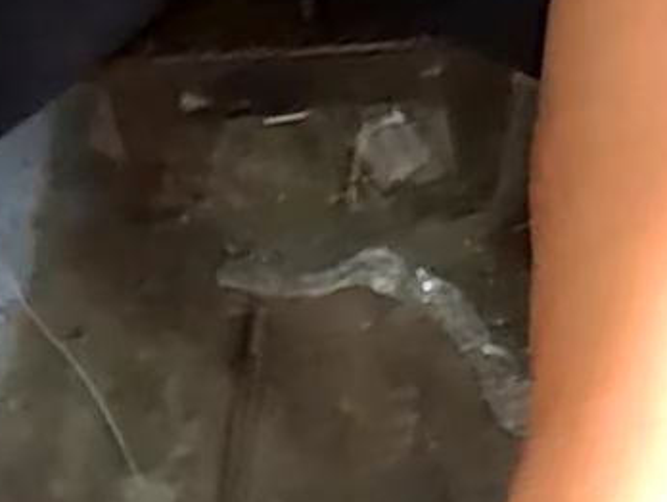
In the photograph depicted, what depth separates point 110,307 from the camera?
32.70 inches

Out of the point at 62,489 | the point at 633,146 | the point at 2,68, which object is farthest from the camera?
the point at 62,489

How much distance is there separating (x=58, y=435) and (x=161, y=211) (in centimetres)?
15.9

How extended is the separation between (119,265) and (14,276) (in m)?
0.066

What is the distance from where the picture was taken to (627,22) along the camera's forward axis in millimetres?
332

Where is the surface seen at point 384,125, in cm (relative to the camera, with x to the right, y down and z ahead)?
(3.2, -7.9, 85.4)

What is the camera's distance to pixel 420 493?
2.606 feet

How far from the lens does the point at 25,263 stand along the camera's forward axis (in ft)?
2.744

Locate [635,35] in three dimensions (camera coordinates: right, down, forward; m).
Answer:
(0.074, -0.053, 0.329)

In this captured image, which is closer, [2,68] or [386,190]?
[2,68]

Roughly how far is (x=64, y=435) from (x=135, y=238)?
0.425 ft

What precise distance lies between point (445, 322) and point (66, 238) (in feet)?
0.791

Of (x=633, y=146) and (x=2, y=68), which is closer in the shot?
(x=633, y=146)

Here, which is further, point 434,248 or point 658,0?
point 434,248

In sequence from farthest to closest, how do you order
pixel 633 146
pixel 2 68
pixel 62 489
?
1. pixel 62 489
2. pixel 2 68
3. pixel 633 146

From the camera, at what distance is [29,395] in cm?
82.8

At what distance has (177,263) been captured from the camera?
2.738 feet

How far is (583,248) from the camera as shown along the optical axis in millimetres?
321

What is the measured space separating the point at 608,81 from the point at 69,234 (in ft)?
1.816

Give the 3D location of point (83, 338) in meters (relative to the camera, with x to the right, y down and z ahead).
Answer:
(-0.154, 0.054, 0.827)

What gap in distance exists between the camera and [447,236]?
32.94 inches

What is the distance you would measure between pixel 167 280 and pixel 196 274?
18 millimetres

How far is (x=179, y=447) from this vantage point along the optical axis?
816 mm
